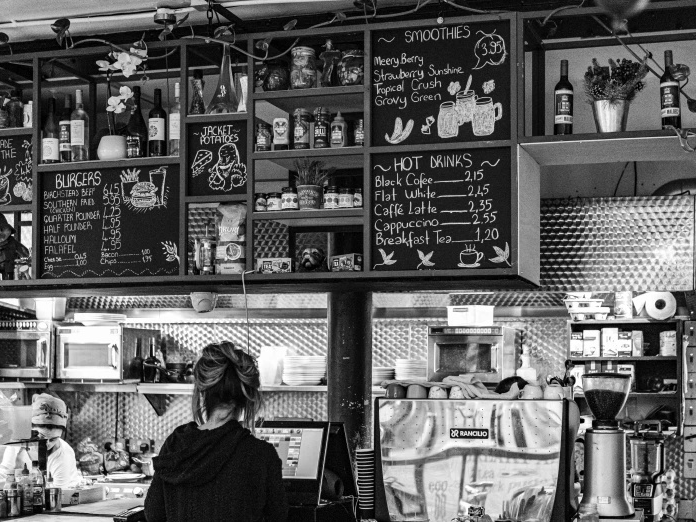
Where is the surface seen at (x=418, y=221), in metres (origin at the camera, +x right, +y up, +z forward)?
(0.33, 0.18, 4.61)

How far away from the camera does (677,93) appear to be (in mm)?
4371

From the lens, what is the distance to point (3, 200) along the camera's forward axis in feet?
17.7

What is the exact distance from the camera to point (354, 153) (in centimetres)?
471

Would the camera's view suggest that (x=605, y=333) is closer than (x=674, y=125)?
No

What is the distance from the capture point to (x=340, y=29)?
4.72 meters

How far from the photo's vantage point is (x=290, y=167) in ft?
17.2

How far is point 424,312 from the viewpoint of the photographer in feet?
26.4

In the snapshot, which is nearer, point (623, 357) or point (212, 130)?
point (212, 130)

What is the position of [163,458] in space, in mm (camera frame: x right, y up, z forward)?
(-640, -685, 3432)

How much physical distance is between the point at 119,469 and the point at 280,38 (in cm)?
433

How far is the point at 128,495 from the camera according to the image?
283 inches

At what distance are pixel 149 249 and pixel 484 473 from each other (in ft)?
6.84

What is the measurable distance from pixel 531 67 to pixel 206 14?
1.74 meters

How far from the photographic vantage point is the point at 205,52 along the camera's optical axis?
511 centimetres

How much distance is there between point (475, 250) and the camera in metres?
4.48

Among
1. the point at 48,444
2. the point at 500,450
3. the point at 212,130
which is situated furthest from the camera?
the point at 48,444

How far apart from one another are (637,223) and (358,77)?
11.1ft

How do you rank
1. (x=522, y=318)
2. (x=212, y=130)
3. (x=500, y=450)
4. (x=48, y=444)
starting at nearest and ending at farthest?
(x=500, y=450) < (x=212, y=130) < (x=48, y=444) < (x=522, y=318)

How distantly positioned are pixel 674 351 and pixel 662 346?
0.10 metres

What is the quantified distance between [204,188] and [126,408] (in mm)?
4063

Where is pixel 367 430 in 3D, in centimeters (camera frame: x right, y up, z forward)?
(10, -88, 515)
